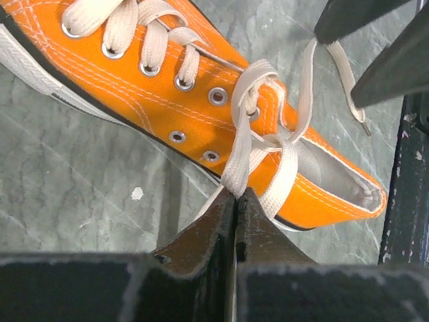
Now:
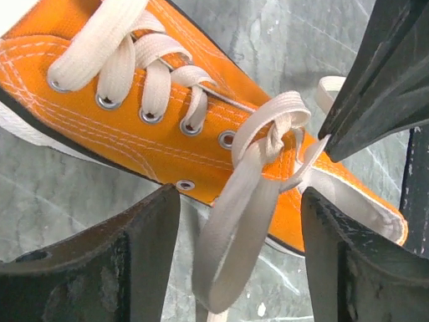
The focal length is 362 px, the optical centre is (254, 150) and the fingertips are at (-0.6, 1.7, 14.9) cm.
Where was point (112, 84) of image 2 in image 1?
[116, 36]
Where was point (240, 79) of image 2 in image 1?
[232, 53]
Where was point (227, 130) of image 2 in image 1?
[216, 87]
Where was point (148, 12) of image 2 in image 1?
out of view
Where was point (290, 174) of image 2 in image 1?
[274, 132]
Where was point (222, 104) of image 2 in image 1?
[212, 62]
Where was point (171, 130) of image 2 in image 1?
[166, 83]
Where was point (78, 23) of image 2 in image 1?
out of view
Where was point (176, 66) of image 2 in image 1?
[173, 27]
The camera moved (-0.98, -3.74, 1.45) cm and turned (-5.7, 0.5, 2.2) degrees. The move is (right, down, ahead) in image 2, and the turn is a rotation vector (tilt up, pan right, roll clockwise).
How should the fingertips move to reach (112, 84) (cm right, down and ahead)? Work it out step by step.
Match in image 1: (116, 36)
Lens distortion: small
With the camera's turn undone = (116, 36) rotated by (5.7, -0.5, -2.2) degrees = (102, 0)
Disparity in y = 0 - 84 = -84 px
Pixels from centre = 0 - 150 = -150 px
Depth = (focal length * move down - pixels from centre * move ahead) / disparity = (362 * (-3.74) - (-150) * 1.45) / (-84) = (-1353.88 - (-217.5)) / (-84) = -1136.38 / (-84) = 13.5 cm
Right of the camera = (x - centre x) * depth / focal length = (112 - 254) * 13.5 / 362 = -5.3 cm
Down from the camera = (y - centre y) * depth / focal length = (84 - 150) * 13.5 / 362 = -2.5 cm
From the fingertips = (right, down, depth) - fingertips = (-5.3, -2.5, 13.5) - (-0.6, 1.7, 14.9) = (-4.7, -4.2, -1.4) cm
Would the fingertips close on that exact spot? no
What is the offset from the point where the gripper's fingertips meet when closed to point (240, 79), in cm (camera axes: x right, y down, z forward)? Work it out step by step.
Match in image 1: (232, 53)
Lens distortion: small
With the camera's turn undone = (232, 53) rotated by (5.7, -0.5, -2.2) degrees = (224, 14)
Disparity in y = 14 - 79 = -65 px
Pixels from centre = 14 - 150 = -136 px
Depth = (focal length * move down - pixels from centre * move ahead) / disparity = (362 * (-3.74) - (-136) * 1.45) / (-65) = (-1353.88 - (-197.2)) / (-65) = -1156.68 / (-65) = 17.8 cm
Right of the camera = (x - centre x) * depth / focal length = (240 - 254) * 17.8 / 362 = -0.7 cm
Down from the camera = (y - centre y) * depth / focal length = (79 - 150) * 17.8 / 362 = -3.5 cm
From the fingertips = (right, down, depth) - fingertips = (-0.7, -3.5, 17.8) - (-0.6, 1.7, 14.9) = (-0.1, -5.2, 2.9) cm
Would the fingertips close on that exact spot? no
